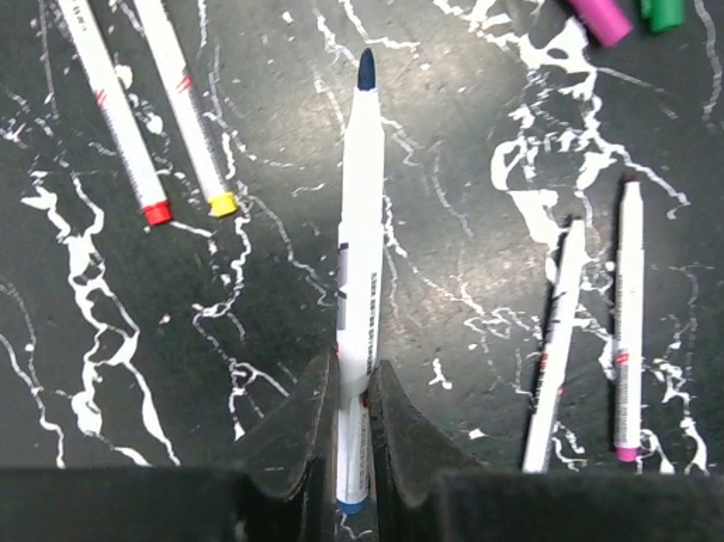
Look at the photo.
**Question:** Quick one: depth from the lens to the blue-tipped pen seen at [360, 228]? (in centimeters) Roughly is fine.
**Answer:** ~12 cm

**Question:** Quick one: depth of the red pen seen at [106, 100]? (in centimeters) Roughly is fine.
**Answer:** ~22 cm

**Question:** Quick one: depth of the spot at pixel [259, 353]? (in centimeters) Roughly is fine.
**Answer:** ~24 cm

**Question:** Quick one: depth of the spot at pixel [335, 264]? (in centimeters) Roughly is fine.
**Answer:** ~24 cm

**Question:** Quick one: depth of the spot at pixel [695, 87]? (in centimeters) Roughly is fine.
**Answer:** ~24 cm

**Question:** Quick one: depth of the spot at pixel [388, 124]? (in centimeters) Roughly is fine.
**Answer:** ~23 cm

